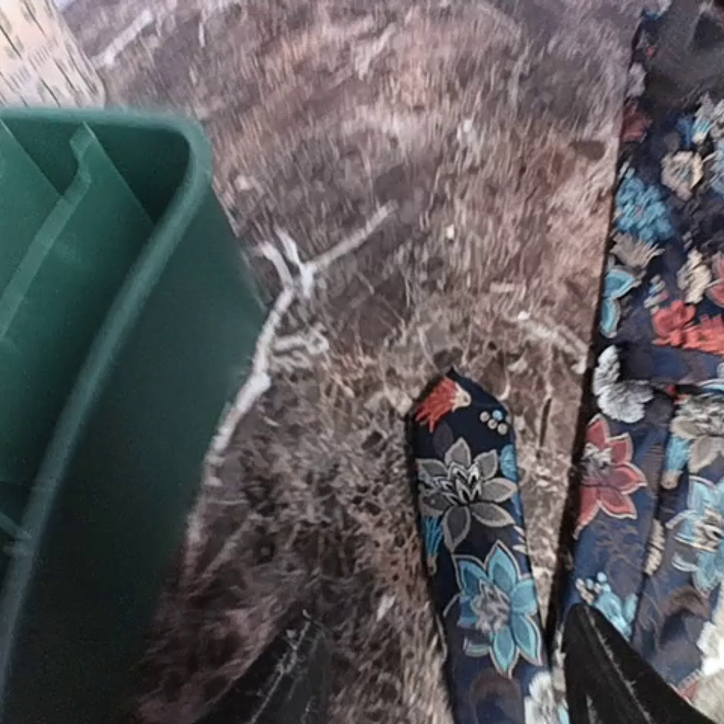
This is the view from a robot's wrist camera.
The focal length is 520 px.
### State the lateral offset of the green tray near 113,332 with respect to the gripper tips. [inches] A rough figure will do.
left by 3in

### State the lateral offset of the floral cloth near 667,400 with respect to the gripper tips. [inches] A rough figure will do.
right by 3in

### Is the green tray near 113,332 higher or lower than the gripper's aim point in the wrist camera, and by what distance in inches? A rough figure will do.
up by 2in

